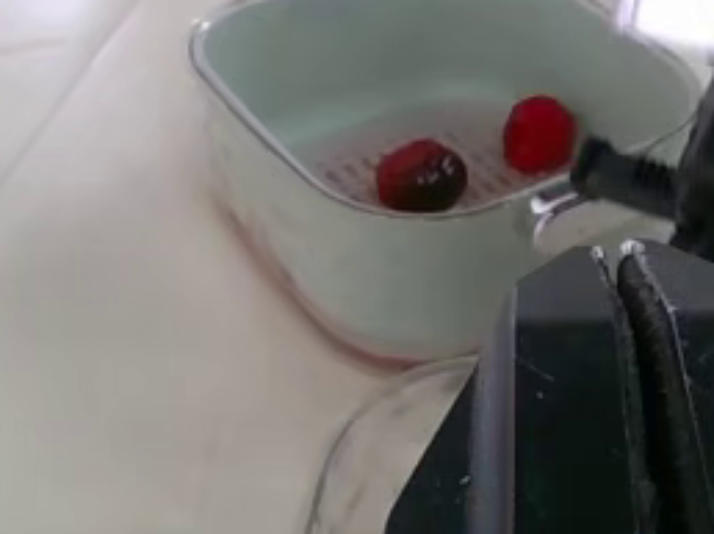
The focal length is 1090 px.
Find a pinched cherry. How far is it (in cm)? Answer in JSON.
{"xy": [422, 178], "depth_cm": 39.4}
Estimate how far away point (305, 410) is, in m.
0.337
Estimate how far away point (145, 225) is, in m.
0.404
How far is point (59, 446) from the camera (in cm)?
32.0
